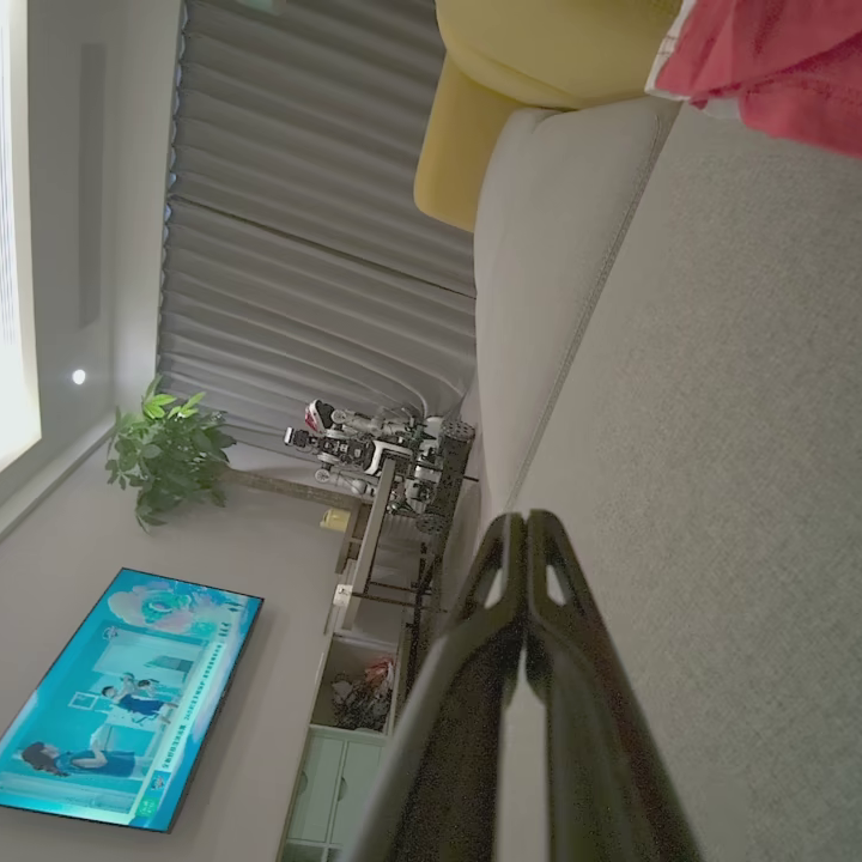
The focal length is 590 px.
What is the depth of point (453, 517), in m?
3.217
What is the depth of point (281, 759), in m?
2.618
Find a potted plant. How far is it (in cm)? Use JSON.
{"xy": [169, 453], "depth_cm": 358.5}
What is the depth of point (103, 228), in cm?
346.1
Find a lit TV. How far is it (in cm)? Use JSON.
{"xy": [120, 699], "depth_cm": 251.2}
